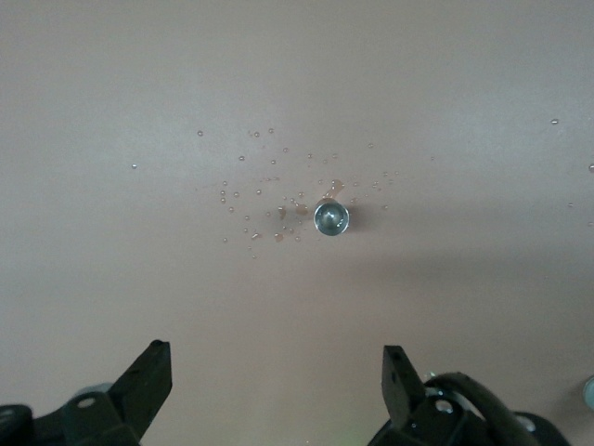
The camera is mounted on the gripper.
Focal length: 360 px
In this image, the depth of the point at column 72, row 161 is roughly 61 cm.
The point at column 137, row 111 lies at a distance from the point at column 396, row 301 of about 55 cm.
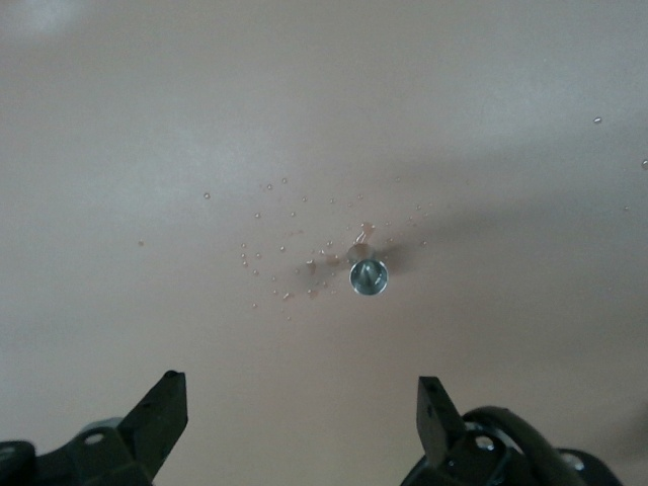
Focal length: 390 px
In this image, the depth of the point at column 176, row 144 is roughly 57 cm.
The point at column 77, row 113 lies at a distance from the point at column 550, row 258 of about 74 cm.
